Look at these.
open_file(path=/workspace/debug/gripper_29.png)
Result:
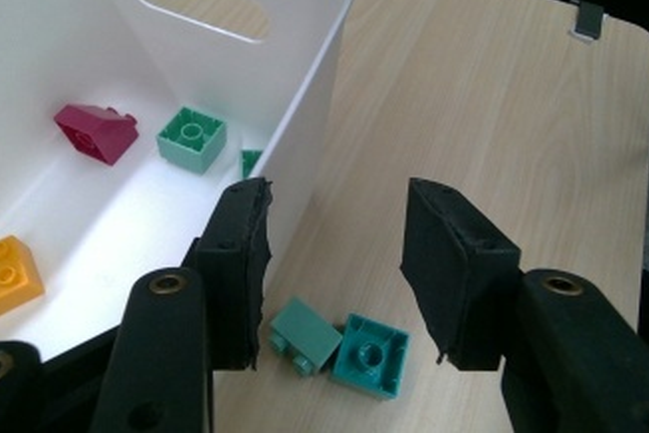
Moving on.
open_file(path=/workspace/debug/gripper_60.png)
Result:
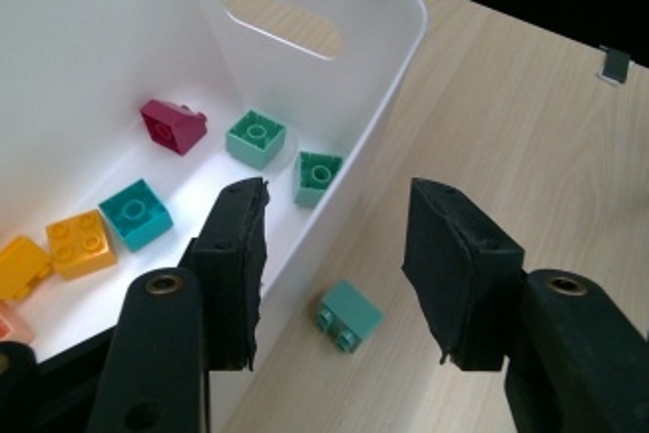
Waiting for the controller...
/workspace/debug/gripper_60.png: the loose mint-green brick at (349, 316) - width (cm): 3
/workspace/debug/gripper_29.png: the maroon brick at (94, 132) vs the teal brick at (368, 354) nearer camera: teal brick
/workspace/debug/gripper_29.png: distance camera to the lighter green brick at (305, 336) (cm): 21
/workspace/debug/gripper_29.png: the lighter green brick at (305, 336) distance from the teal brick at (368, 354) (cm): 4
